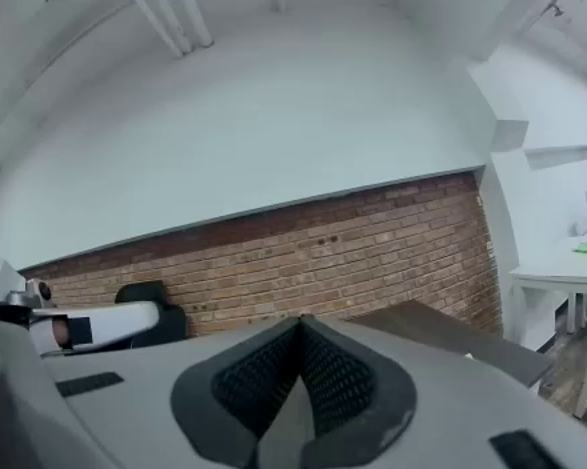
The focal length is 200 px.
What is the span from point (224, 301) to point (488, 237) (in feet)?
5.507

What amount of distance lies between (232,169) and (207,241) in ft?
1.404

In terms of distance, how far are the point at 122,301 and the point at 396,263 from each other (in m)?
1.560

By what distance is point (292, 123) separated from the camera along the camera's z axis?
986mm

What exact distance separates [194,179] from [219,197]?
0.626 ft

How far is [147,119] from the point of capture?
1.043m

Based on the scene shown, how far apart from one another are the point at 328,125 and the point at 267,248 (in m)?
0.738

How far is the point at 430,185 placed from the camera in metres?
1.047

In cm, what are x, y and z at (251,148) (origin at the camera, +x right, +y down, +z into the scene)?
(-22.3, -44.7, 98.7)

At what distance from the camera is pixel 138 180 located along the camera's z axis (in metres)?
1.012

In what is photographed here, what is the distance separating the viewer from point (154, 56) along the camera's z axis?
108.5cm

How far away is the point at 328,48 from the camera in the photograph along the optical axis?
1.013m

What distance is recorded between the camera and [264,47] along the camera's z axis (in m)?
1.035

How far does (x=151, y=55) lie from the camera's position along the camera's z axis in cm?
108.8

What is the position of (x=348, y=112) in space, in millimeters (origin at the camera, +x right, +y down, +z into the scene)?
(305, -672, 974)

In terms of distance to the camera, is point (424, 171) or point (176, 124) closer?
point (424, 171)

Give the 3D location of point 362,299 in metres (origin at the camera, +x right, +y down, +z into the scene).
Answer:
(0.363, 0.349, 1.026)

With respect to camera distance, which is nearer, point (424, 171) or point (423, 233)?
point (424, 171)

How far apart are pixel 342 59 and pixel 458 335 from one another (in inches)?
62.01

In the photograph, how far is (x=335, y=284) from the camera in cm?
104.1

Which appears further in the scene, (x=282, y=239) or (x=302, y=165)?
(x=282, y=239)
